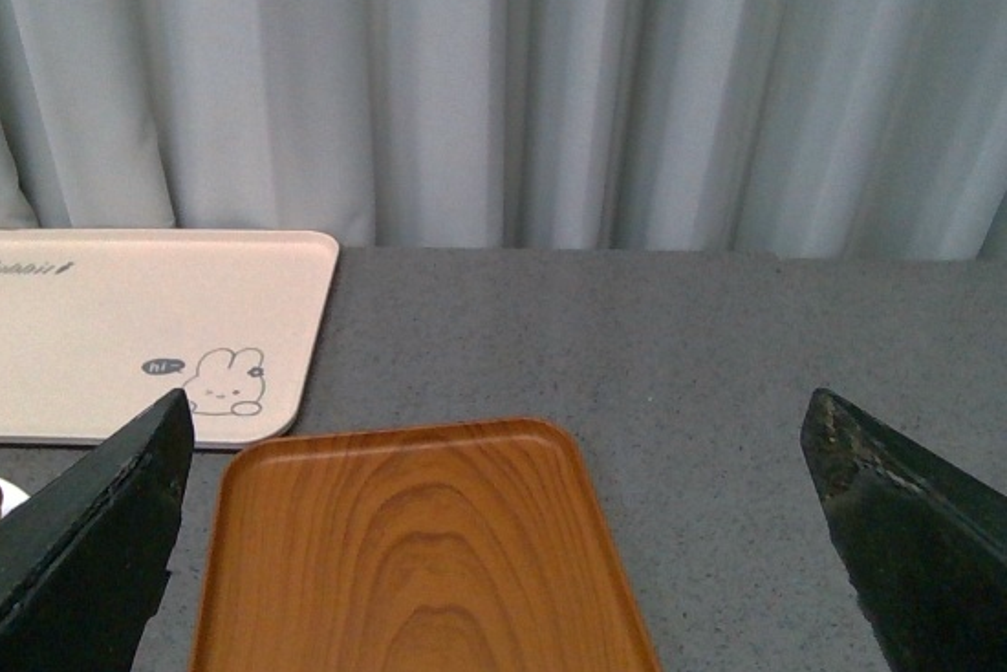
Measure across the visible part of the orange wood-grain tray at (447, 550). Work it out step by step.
Physical span ≈ 22.0 cm
Opposite edges: (211, 546), (614, 546)
Span in pixels = 614 - 211 = 403 px
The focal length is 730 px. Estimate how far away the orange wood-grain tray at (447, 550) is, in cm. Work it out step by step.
Depth = focal length × physical span / span in pixels = 730 × 22.0 / 403 = 39.9 cm
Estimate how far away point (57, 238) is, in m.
0.690
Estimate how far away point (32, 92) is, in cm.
62.9
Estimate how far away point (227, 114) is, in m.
0.625
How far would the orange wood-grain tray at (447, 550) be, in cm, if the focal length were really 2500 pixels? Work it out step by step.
Depth = focal length × physical span / span in pixels = 2500 × 22.0 / 403 = 136.5 cm
